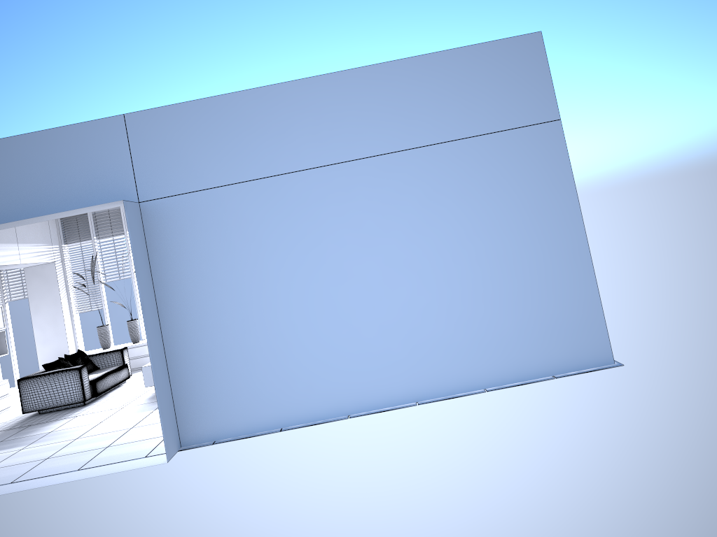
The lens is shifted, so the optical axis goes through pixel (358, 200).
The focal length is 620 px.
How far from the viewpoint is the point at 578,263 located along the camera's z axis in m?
5.49

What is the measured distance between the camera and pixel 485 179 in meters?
5.56

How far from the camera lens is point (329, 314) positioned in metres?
5.51

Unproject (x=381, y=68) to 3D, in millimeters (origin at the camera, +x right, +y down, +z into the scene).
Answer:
(215, -1207, 5645)

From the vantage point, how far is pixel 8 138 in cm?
569

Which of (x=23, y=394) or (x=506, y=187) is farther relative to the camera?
(x=23, y=394)

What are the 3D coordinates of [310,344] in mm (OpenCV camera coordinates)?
(-427, 1288, 5499)

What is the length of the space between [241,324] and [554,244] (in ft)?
9.48

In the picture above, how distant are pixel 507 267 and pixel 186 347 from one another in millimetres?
2960

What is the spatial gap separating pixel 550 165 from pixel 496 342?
5.45 feet

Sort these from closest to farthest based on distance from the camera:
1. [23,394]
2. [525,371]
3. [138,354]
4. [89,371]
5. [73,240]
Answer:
[525,371], [23,394], [89,371], [138,354], [73,240]

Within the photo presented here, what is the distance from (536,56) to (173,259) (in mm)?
3779

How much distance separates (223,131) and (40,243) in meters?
7.30

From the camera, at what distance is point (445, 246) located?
5.53 metres

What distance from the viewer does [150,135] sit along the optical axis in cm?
566

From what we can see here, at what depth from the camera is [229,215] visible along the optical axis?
5.59 m

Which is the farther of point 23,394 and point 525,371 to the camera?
point 23,394

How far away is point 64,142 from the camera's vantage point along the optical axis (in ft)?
18.6

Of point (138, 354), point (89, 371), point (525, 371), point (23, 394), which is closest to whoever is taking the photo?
point (525, 371)

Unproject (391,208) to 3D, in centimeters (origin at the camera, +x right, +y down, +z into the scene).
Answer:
(29, 8, 556)

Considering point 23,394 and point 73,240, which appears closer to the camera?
point 23,394

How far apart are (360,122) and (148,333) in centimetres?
261

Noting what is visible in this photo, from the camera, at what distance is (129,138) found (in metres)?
5.66
